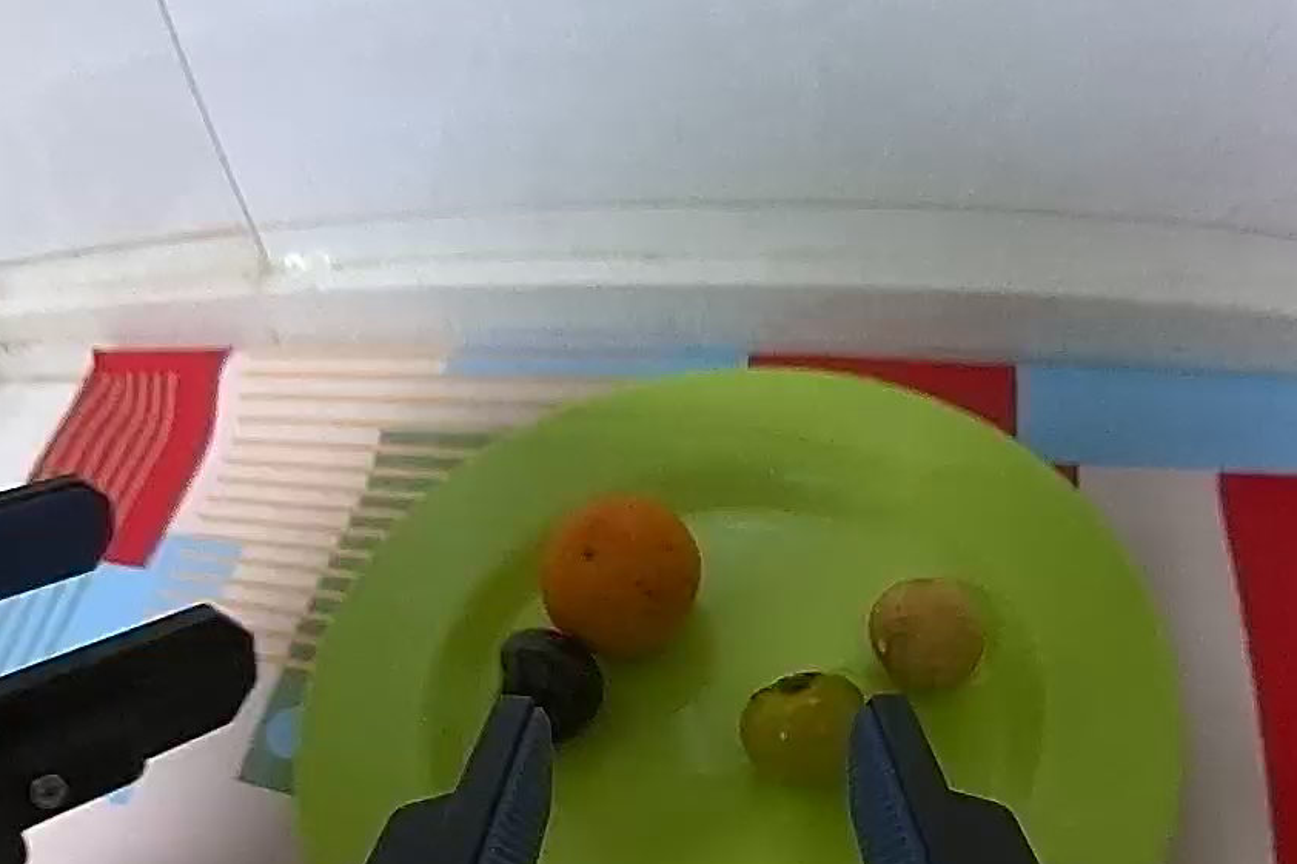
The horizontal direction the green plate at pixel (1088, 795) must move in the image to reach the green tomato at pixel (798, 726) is left.
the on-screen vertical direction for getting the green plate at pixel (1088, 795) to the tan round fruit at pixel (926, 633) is up
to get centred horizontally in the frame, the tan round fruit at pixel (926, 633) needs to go left.
